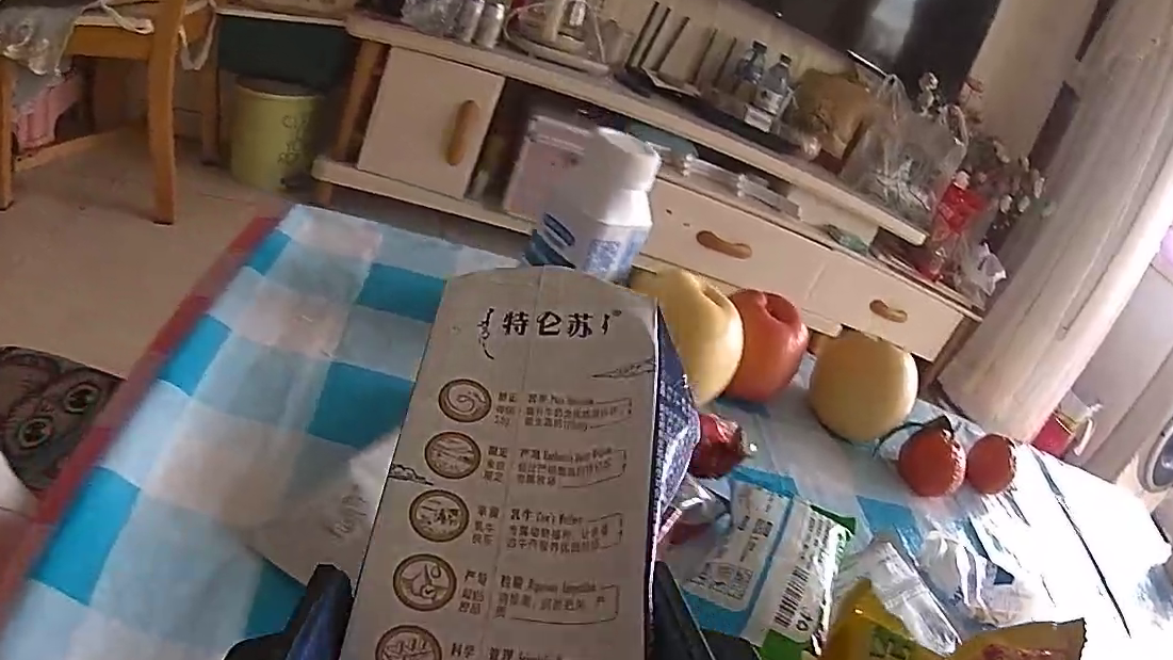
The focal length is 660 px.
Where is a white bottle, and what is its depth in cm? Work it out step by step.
Pixel: (598, 221)
Opposite edges: (551, 189), (651, 224)
Size in the image = √((651 − 551)² + (224 − 189)²) = 106 px
Physical size ≈ 5.6 cm
Depth = focal length × physical size / size in the image = 660 × 5.6 / 106 = 34.9 cm
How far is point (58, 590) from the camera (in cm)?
18.2
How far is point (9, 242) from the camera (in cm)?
101.1
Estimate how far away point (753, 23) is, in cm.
135.0
